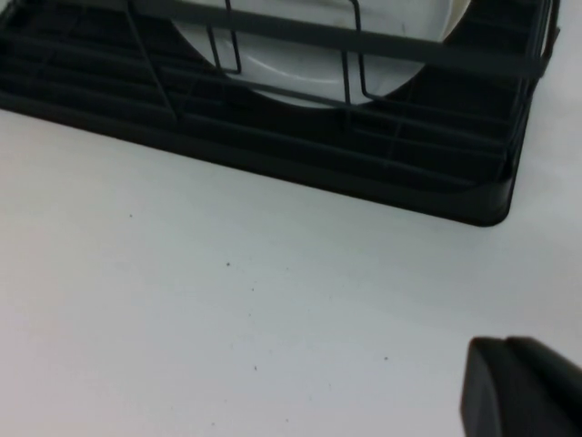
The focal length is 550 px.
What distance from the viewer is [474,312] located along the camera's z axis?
0.323 meters

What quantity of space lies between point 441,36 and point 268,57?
4.40 inches

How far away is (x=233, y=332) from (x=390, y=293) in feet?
0.320

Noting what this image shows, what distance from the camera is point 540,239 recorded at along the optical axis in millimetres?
341

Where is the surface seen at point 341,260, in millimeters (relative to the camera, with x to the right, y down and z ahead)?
(33, 19, 346)

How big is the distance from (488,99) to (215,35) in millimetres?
184

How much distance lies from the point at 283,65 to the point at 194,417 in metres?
0.226

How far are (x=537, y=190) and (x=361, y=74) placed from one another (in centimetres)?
13.6

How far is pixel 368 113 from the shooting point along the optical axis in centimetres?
32.0

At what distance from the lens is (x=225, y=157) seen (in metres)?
0.380

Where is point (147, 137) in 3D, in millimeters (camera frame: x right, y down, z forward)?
(-100, -66, 393)

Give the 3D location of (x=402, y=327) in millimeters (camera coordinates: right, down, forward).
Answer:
(66, 56, 322)

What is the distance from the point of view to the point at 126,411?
0.314 metres

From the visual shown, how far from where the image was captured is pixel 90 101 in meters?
0.402

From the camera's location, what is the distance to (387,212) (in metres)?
0.359

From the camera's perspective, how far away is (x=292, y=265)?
0.347 metres

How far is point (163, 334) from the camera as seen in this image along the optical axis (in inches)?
13.13

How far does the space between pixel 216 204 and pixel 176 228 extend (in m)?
0.031
